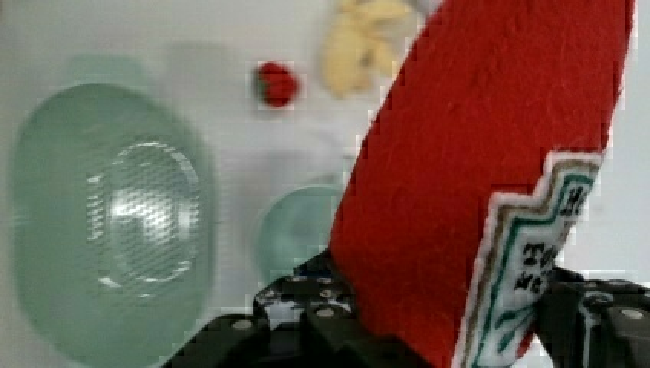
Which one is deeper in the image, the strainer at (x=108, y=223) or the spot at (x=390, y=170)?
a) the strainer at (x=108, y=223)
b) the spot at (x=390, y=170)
a
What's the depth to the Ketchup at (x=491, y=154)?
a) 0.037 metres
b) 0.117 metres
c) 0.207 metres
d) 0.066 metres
b
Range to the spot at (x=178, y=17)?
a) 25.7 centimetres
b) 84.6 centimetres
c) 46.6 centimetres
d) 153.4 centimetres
c
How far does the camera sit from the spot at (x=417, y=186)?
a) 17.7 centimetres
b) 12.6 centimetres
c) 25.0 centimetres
b
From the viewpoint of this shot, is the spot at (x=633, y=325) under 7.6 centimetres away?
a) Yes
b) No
b
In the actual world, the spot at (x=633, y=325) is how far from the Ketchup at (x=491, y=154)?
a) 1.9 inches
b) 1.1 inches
a
